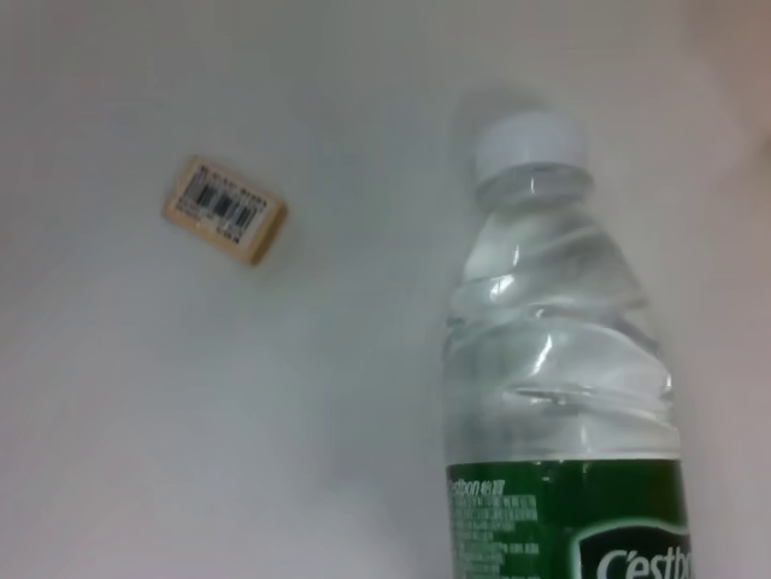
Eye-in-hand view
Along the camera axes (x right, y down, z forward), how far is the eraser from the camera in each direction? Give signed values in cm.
(-5.5, -2.7, 22.2)

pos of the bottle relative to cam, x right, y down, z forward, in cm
(3.8, 3.4, 16.4)

